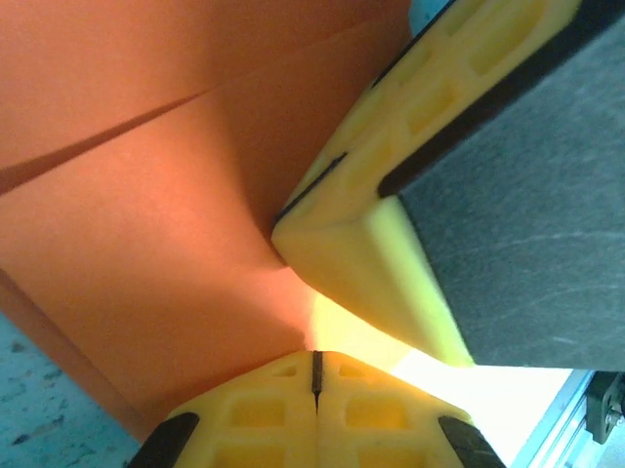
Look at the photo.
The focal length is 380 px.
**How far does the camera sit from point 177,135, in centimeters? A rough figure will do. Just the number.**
6

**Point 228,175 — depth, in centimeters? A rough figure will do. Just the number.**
7

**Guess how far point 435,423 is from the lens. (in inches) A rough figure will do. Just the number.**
2

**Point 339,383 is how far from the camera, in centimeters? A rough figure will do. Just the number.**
7

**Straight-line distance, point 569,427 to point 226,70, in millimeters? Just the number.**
313

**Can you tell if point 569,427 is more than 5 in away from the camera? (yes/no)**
yes

